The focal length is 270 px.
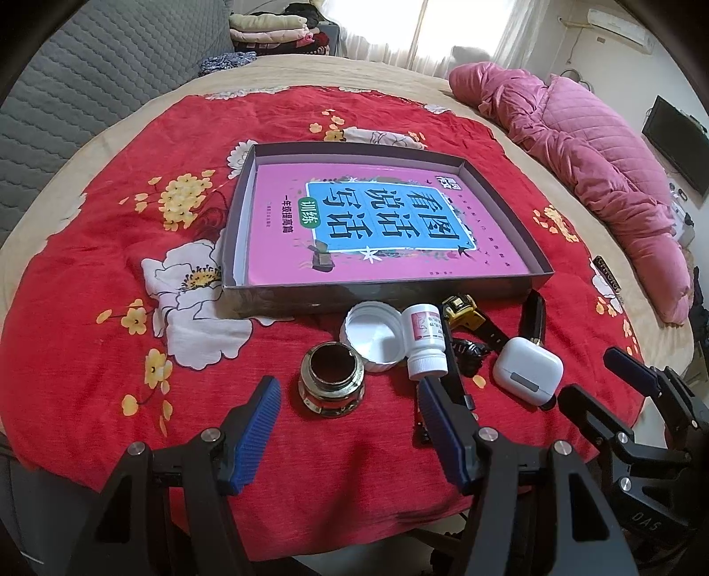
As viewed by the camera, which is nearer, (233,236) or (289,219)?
(233,236)

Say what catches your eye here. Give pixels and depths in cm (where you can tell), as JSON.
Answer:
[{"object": "red floral cloth", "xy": [89, 319]}, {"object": "white ribbed lid", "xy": [375, 339], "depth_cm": 19.2}, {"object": "shallow grey box", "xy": [390, 293], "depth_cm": 19.2}, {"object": "white pill bottle", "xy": [426, 344], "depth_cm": 16.6}, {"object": "open glass ink jar", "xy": [333, 383]}]

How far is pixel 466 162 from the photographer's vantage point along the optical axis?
33.3 centimetres

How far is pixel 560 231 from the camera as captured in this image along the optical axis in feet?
1.109

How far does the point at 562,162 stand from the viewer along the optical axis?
0.520 m

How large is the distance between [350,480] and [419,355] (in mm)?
89

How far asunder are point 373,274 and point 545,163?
0.792 metres

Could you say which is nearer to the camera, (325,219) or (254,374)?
(254,374)

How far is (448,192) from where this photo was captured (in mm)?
319

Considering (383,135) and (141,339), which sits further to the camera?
(383,135)

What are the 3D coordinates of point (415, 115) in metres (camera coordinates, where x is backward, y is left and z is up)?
(-0.499, -0.148, 0.451)

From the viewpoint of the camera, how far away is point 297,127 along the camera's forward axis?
35.8cm

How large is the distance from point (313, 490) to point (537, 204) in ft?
1.735

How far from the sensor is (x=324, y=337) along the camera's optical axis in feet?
0.624

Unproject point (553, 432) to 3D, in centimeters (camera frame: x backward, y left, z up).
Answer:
(-17.0, -17.6, -10.6)

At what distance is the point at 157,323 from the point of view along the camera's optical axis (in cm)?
16.5

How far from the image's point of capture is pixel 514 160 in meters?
0.523

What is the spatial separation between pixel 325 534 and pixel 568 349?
0.910 feet
